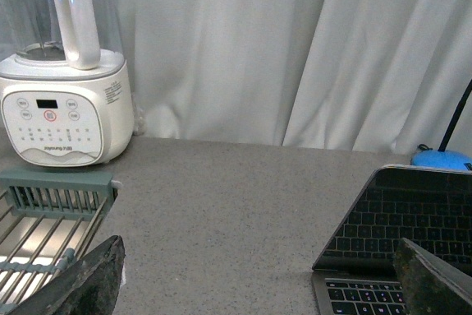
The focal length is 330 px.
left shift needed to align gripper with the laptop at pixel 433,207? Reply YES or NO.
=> NO
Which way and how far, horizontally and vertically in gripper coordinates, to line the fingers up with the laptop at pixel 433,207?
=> right: 0.177 m / down: 0.095 m
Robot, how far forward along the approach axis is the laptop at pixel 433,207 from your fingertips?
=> 0.165 m
